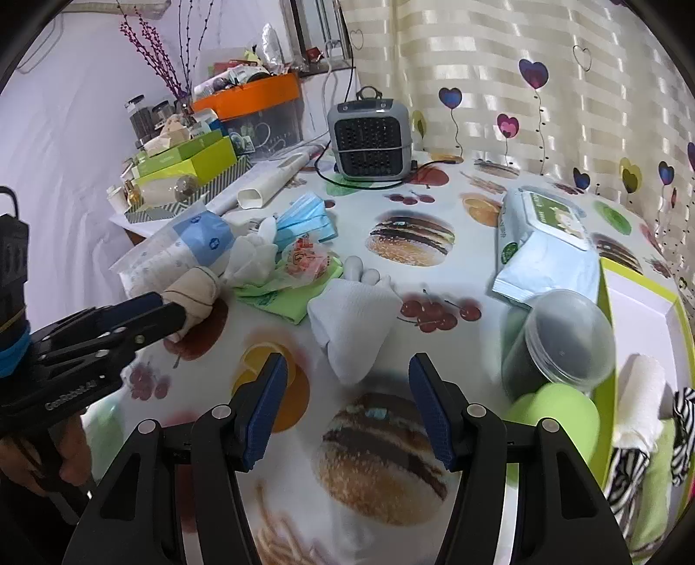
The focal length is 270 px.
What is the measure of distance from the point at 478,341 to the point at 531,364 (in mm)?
66

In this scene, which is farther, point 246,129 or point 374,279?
point 246,129

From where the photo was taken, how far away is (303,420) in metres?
0.168

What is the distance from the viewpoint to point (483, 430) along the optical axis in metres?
0.065

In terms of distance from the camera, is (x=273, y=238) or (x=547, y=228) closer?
(x=547, y=228)

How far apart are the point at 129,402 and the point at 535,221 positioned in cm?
40.9

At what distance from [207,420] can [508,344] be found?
20.4 centimetres

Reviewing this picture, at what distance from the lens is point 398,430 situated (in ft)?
0.505

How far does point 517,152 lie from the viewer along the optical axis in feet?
1.316

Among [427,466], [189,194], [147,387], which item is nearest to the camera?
[427,466]

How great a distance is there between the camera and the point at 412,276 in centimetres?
24.5

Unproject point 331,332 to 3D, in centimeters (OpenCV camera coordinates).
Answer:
(-0.8, 2.4, 15.6)

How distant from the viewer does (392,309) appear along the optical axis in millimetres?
179

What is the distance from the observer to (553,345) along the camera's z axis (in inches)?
4.46

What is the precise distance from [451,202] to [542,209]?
155 mm

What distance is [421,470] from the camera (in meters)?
0.133

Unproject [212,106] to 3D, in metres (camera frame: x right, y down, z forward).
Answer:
(-0.338, -0.471, 0.495)
